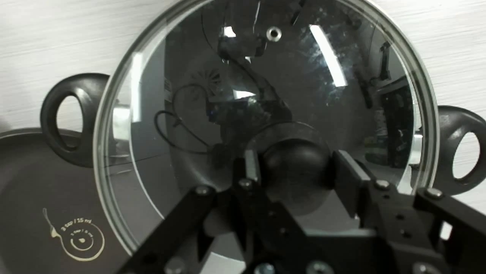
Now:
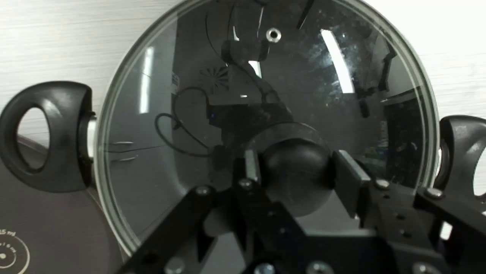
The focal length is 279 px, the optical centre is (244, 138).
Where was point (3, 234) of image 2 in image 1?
[82, 222]
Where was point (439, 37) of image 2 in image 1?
[464, 15]
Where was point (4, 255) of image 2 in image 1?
[84, 240]
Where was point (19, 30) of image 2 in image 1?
[80, 46]
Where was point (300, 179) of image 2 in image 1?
moved
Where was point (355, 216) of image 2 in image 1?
on the gripper
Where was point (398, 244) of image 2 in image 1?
on the gripper
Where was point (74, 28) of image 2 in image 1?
[126, 39]
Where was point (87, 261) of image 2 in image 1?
hidden
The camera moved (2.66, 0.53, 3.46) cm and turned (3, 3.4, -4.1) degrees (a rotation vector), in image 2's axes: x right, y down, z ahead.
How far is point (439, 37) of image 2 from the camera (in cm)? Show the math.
Match in image 1: (464, 15)
Lens distortion: small
Without the rotation = (464, 15) rotated by (-3, -3.4, 4.1) degrees = (442, 51)
Disparity in y = 51 − 37 = 14 px
Pixels from centre = 51 − 138 = -87 px
Depth = (focal length × move down − pixels from centre × move ahead) / disparity = (279 × 0.53 − (-87) × 3.46) / 14 = (147.87 − (-301.02)) / 14 = 448.89 / 14 = 32.1 cm
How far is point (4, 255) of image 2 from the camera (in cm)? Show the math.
Match in image 1: (84, 240)
Lens distortion: small
Without the rotation = (84, 240) rotated by (-3, -3.4, 4.1) degrees = (50, 248)
Disparity in x = 50 − 4 = 46 px
Pixels from centre = 50 − 244 = -194 px
Depth = (focal length × move right − pixels from centre × move ahead) / disparity = (279 × 2.66 − (-194) × 3.46) / 46 = (742.14 − (-671.24)) / 46 = 1413.38 / 46 = 30.7 cm
